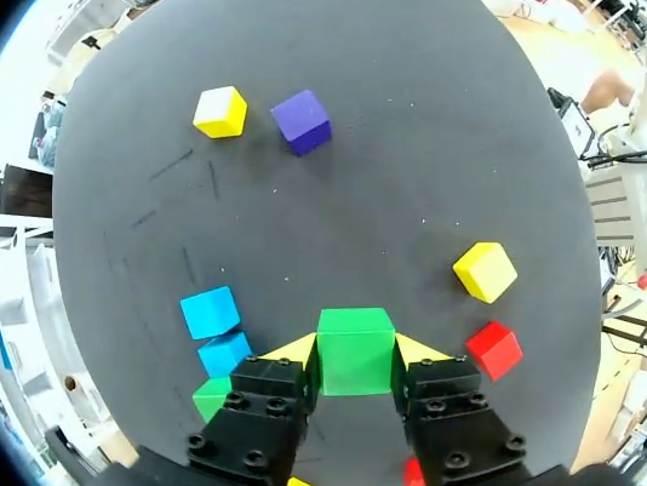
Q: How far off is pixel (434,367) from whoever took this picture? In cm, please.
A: 7.3
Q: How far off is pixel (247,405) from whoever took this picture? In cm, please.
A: 6.7
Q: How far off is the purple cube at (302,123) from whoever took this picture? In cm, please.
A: 15.0
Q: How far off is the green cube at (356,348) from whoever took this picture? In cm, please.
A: 9.9
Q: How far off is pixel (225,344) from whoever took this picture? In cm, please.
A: 15.9
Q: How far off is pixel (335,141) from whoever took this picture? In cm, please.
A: 17.9
